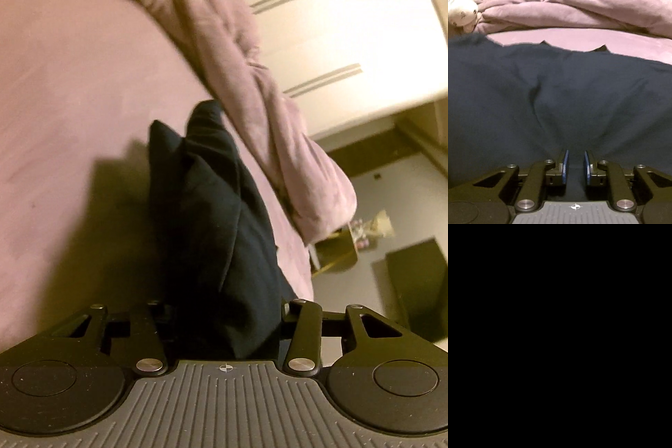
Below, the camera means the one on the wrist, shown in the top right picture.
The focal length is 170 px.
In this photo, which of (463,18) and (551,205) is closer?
(551,205)

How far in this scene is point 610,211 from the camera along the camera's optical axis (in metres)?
0.05

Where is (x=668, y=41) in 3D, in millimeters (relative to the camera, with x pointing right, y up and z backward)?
(429, 288, -530)

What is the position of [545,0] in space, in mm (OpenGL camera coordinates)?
(-84, 551, -700)

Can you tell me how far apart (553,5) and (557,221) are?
781 millimetres

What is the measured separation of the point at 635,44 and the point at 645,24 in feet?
0.59

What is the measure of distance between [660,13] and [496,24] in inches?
28.84

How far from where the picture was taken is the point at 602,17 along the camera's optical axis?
61.9 cm

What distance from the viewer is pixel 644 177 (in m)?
0.07

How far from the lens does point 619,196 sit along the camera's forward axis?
0.06 metres

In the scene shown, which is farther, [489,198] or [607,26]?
[607,26]

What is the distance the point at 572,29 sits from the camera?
0.63 metres

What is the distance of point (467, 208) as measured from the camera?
1.92 inches

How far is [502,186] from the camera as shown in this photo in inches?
2.66

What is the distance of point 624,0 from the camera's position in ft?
1.76

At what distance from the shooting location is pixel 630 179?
8.2cm

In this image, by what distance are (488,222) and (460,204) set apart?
1.6cm

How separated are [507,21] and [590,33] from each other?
0.41 meters

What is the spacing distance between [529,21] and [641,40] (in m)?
0.48

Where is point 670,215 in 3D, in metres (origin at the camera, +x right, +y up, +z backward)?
(0.038, -0.036, -0.041)

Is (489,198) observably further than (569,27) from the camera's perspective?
No
